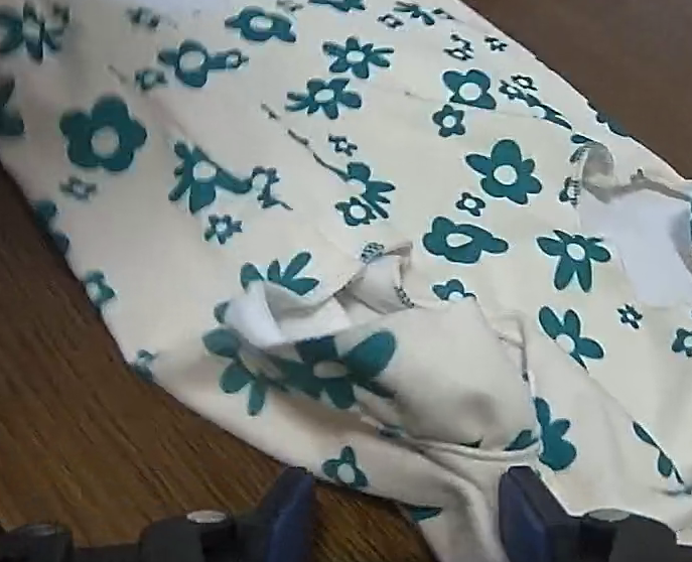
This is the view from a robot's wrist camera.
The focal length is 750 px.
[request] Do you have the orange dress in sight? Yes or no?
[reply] No.
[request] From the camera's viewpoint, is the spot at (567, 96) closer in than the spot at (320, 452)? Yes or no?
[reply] No.
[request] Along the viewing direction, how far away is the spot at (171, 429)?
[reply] The spot at (171, 429) sits about 21.0 cm away.
